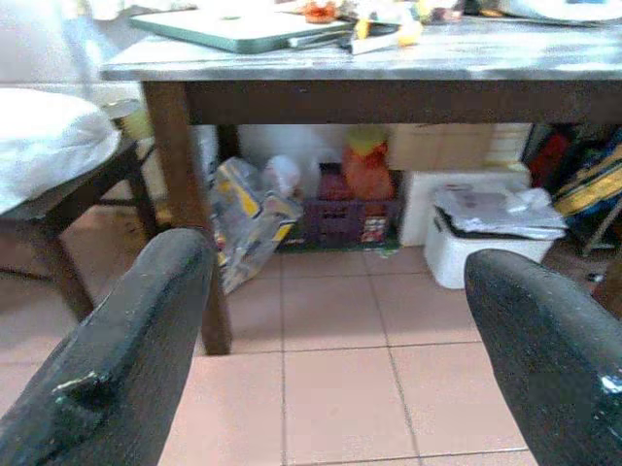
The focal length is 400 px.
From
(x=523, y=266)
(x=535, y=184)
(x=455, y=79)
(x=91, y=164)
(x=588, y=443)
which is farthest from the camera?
(x=535, y=184)

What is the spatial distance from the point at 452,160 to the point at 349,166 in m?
0.31

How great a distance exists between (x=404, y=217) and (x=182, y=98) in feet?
2.79

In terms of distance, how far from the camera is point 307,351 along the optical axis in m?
1.00

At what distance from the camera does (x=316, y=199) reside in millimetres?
1234

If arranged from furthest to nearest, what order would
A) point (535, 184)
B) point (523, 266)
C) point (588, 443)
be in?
point (535, 184)
point (523, 266)
point (588, 443)

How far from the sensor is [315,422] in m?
0.87

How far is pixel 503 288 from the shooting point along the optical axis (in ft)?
0.28

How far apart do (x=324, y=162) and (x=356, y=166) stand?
0.19 meters

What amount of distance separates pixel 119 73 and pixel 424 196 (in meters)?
0.91

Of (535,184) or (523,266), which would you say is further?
(535,184)

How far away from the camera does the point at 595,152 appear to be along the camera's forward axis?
1.24 metres

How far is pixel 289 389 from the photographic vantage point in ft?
3.04

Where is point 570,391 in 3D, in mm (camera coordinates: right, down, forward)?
(42, 26, 64)

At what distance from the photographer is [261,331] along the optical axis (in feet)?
3.44

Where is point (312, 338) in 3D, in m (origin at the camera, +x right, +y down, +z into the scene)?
(-0.002, 0.285, 1.036)

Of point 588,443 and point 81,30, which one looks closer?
point 588,443

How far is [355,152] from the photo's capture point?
47.73 inches

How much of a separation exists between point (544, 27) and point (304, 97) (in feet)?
2.22

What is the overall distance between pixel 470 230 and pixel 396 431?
0.53 m

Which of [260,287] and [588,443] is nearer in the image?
[588,443]

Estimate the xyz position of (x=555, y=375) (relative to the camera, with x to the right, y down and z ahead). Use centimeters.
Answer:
(4.1, 2.5, 6.7)

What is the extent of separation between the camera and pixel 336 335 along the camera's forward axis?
1046mm
